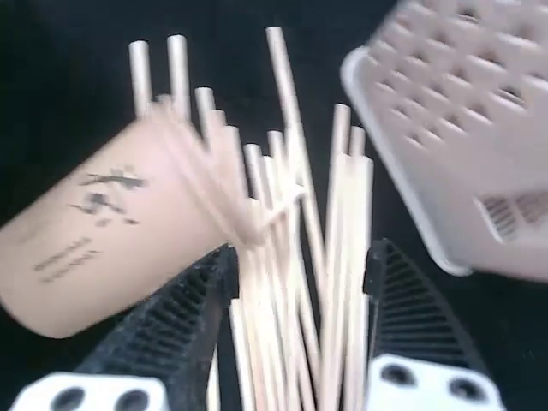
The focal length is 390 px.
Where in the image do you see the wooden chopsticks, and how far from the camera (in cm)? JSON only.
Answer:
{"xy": [272, 172], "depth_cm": 21.7}

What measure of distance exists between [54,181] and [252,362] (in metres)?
0.139

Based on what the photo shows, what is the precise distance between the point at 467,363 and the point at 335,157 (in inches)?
6.03

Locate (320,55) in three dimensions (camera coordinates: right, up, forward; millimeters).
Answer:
(30, 85, 229)

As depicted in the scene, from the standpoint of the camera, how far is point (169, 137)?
0.142 metres

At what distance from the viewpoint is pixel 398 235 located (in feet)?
0.747

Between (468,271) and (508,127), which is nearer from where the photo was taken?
(508,127)

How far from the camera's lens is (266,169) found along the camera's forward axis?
0.216m

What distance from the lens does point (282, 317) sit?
0.211 metres

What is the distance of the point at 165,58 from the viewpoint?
0.213m

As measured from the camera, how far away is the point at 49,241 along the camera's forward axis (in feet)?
0.479

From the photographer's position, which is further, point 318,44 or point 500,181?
point 318,44

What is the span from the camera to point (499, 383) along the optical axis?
23.1 cm

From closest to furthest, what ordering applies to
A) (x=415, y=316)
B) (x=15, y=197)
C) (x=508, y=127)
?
1. (x=415, y=316)
2. (x=508, y=127)
3. (x=15, y=197)

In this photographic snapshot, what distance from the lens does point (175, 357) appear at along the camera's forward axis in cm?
8.5

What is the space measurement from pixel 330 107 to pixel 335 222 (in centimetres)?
6.7

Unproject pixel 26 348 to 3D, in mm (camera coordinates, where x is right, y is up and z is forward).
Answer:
(-119, -73, 191)

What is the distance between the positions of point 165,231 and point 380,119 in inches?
5.41
